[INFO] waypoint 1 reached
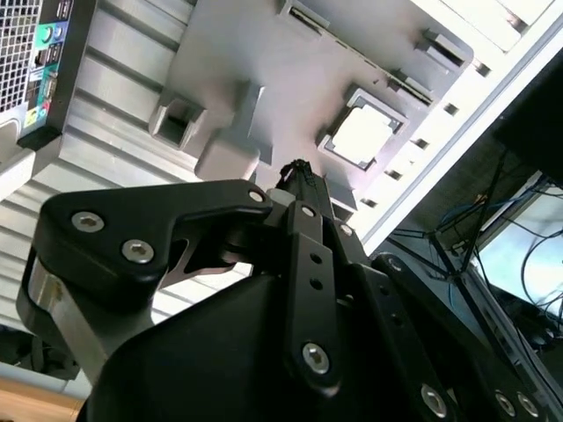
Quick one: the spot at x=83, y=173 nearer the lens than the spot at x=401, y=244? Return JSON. {"result": true}
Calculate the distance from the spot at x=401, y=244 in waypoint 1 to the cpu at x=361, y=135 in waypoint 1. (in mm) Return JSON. {"result_mm": 982}
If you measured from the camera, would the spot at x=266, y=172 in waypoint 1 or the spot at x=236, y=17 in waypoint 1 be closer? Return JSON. {"result": "spot at x=236, y=17 in waypoint 1"}
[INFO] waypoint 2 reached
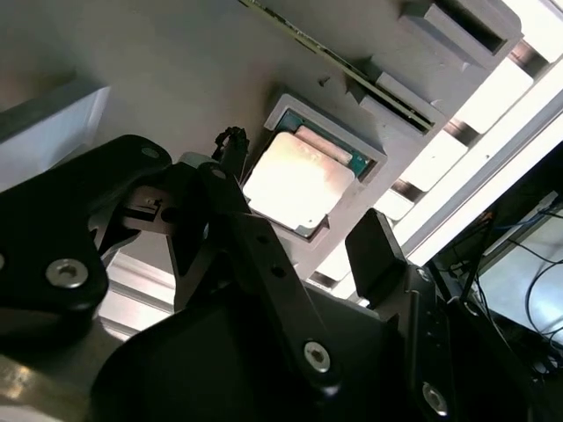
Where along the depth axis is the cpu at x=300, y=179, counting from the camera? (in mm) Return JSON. {"result_mm": 163}
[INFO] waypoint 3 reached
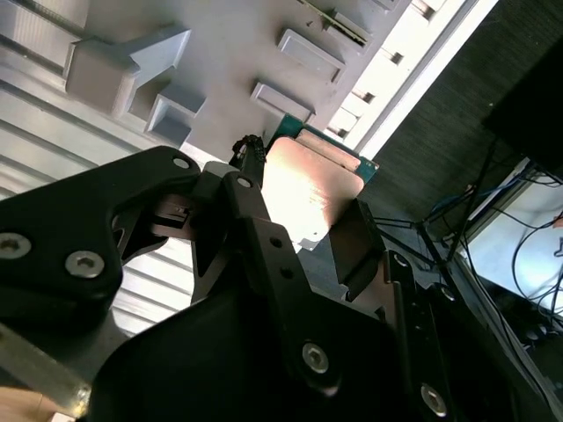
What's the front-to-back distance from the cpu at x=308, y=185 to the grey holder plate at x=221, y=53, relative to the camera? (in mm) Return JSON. {"result_mm": 142}
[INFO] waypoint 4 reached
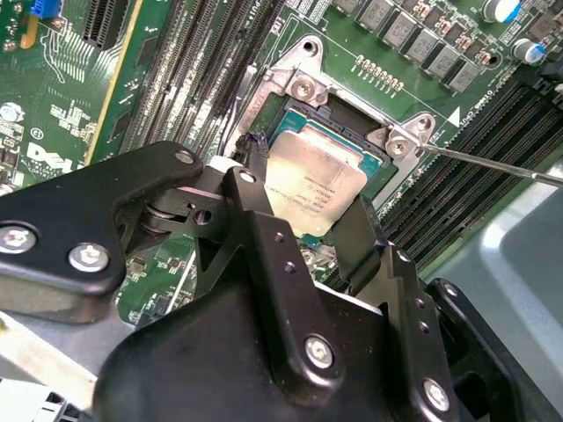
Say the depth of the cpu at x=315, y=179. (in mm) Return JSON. {"result_mm": 150}
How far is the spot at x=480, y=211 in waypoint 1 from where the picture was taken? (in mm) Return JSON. {"result_mm": 1243}
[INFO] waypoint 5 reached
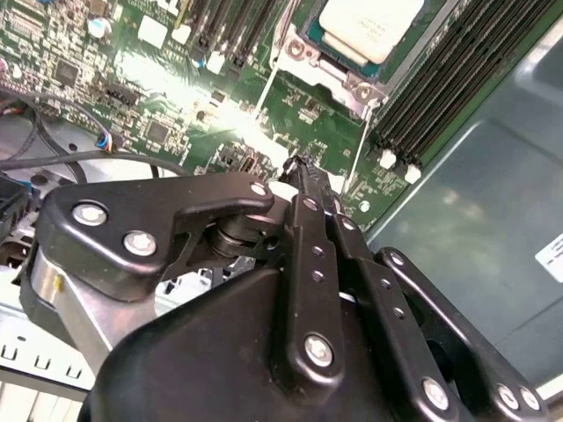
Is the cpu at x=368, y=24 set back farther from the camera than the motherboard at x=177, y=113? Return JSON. {"result": false}
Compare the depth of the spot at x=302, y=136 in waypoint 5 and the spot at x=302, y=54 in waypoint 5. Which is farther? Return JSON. {"result": "spot at x=302, y=136 in waypoint 5"}
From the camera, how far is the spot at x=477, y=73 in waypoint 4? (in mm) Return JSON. {"result_mm": 126}
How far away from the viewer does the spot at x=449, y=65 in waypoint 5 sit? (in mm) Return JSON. {"result_mm": 199}
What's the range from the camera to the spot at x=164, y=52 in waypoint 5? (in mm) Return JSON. {"result_mm": 196}
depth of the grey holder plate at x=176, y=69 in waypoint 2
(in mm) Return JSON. {"result_mm": 152}
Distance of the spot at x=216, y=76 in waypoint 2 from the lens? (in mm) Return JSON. {"result_mm": 154}
